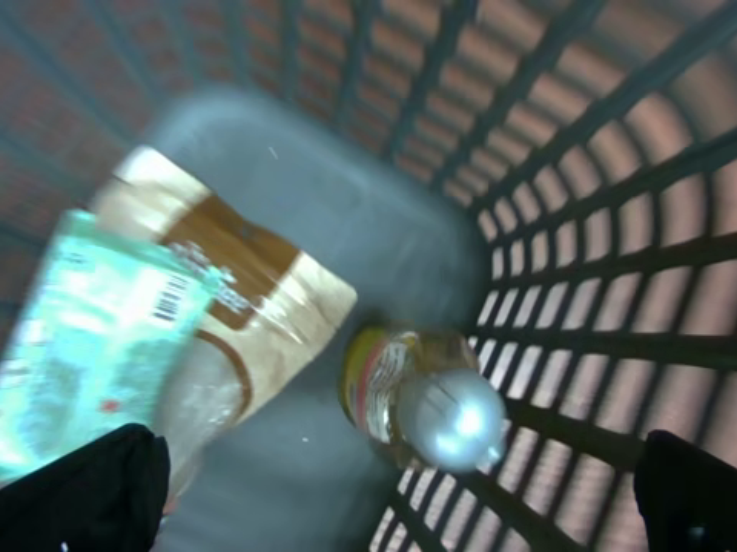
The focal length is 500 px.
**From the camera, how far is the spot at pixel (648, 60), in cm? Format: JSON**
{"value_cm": 16.0}

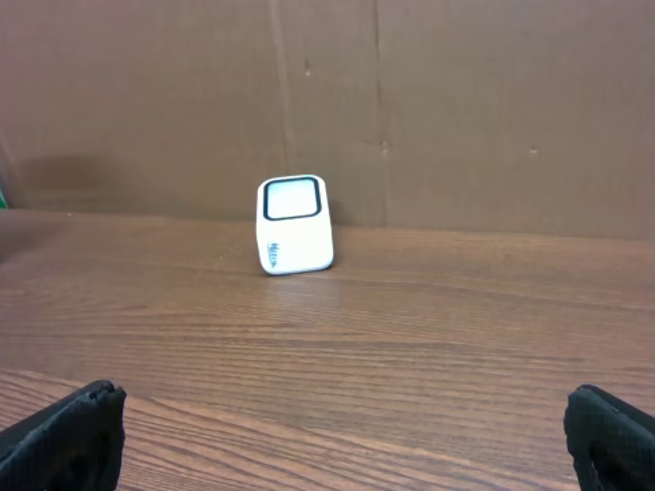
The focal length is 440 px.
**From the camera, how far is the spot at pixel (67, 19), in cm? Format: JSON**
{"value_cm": 70.6}

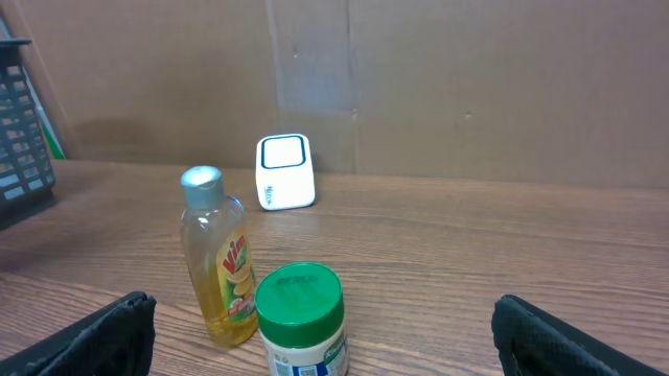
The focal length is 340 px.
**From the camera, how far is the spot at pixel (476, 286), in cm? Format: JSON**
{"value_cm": 35.8}

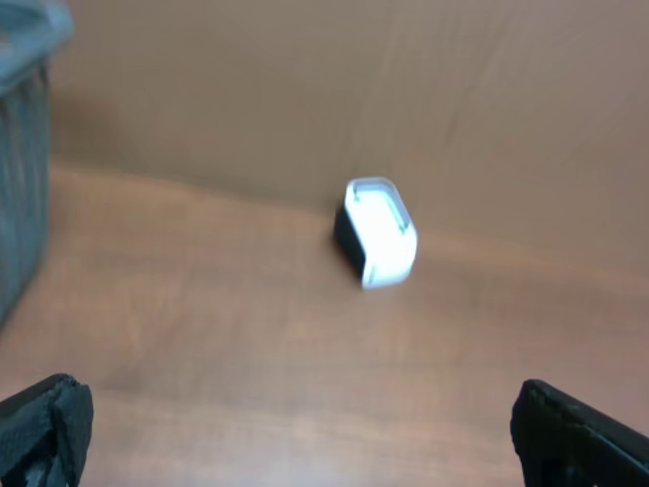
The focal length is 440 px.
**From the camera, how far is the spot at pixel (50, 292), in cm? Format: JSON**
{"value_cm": 47.2}

